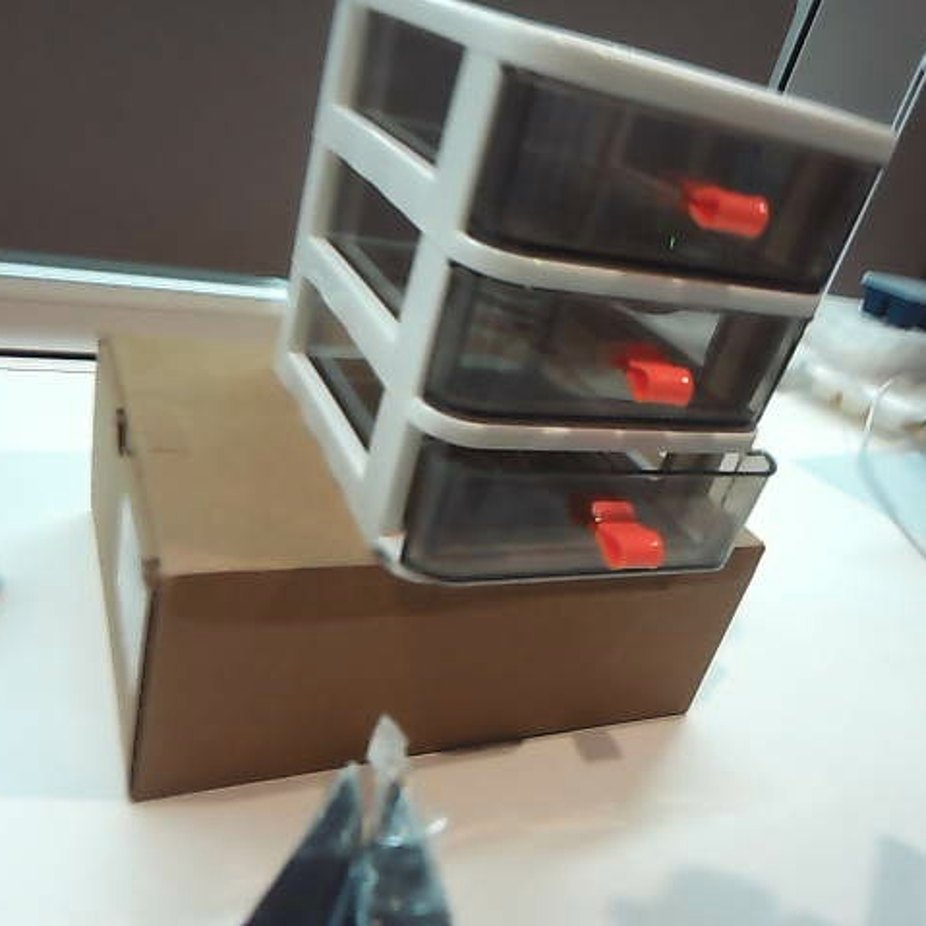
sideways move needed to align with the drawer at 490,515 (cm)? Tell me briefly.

Probably 1.8 centimetres right.

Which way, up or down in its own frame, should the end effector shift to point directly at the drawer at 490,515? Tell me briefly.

It's down.

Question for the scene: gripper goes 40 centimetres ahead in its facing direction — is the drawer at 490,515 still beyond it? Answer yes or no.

no

